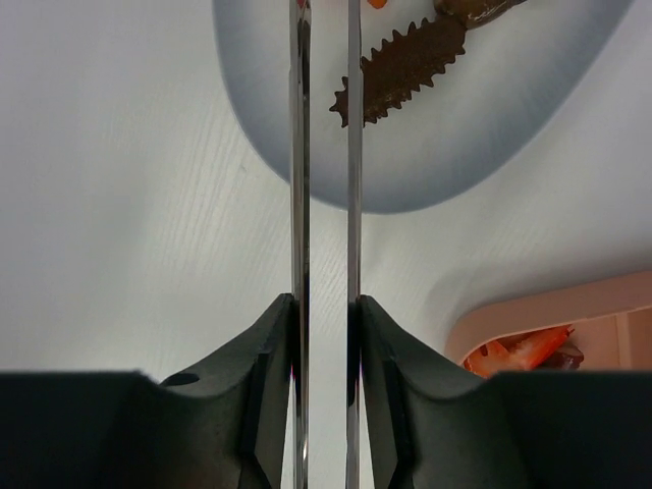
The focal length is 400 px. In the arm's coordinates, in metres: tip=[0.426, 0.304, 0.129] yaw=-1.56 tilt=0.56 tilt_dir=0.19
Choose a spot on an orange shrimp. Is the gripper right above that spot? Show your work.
Orange shrimp: at (492, 359)
Spot straight below the gripper: (347, 222)
Offset right in the image ≈ 0.098 m
Offset up in the image ≈ -0.088 m
Image right, in the arm's axes = (cos(yaw), sin(yaw)) = (cos(-1.56), sin(-1.56)) = (0.011, -1.000)
Image up, in the arm's axes = (-sin(yaw), cos(yaw)) = (1.000, 0.011)
Move = offset right × image right + offset up × image up = 0.098 × (0.011, -1.000) + (-0.088) × (1.000, 0.011) = (-0.087, -0.099) m
Target = tip + move = (0.426, 0.304) + (-0.087, -0.099) = (0.339, 0.205) m
Length of the move = √((-0.087)² + (-0.099)²) = 0.132 m
Lined up (within 0.02 m)? 0.132 ≥ 0.02, so no
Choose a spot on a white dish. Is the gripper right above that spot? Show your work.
White dish: at (435, 147)
Spot straight below the gripper: (347, 222)
Offset right in the image ≈ 0.051 m
Offset up in the image ≈ 0.048 m
Image right, in the arm's axes = (cos(yaw), sin(yaw)) = (cos(-1.56), sin(-1.56)) = (0.011, -1.000)
Image up, in the arm's axes = (-sin(yaw), cos(yaw)) = (1.000, 0.011)
Move = offset right × image right + offset up × image up = 0.051 × (0.011, -1.000) + 0.048 × (1.000, 0.011) = (0.049, -0.050) m
Target = tip + move = (0.426, 0.304) + (0.049, -0.050) = (0.475, 0.254) m
Length of the move = √(0.049² + (-0.050)²) = 0.070 m
Lined up (within 0.02 m)? 0.070 ≥ 0.02, so no
